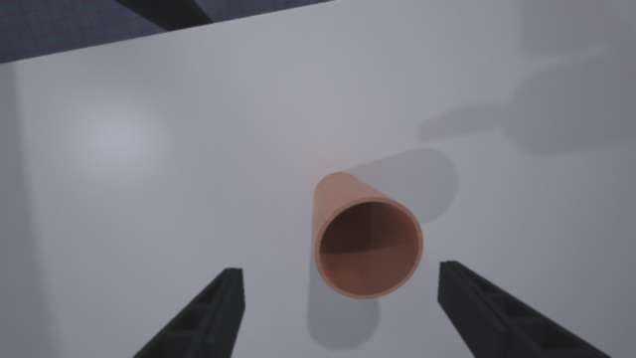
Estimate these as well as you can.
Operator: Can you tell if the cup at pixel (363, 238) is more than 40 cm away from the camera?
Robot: No.
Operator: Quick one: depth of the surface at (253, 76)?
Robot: 28.3 cm.
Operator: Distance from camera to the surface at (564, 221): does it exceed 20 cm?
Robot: Yes.
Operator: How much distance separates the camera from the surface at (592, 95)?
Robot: 32.2 cm.
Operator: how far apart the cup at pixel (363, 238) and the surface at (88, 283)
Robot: 26.5 cm.
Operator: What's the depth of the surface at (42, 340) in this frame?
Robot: 32.0 cm.
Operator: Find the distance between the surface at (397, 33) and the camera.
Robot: 28.7 cm.
